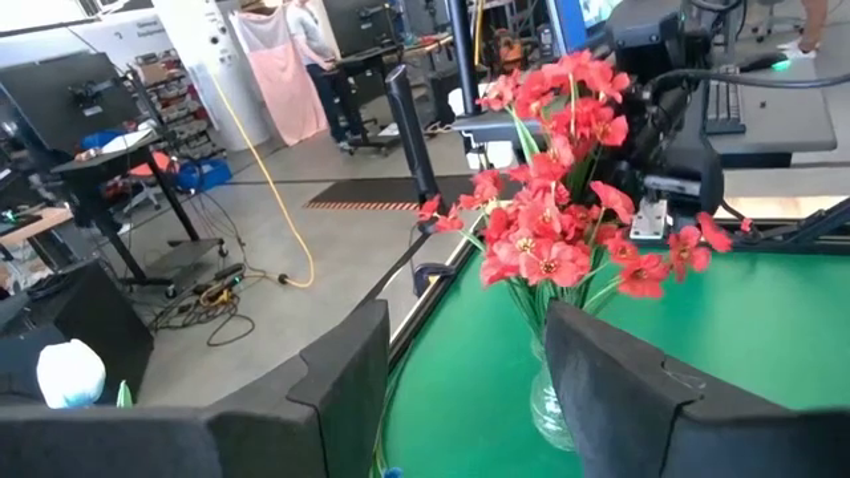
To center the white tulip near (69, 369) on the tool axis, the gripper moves 0.25 m to the left and 0.12 m down.
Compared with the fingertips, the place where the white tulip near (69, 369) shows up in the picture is lower.
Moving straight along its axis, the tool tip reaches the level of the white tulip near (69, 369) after 0.14 m.
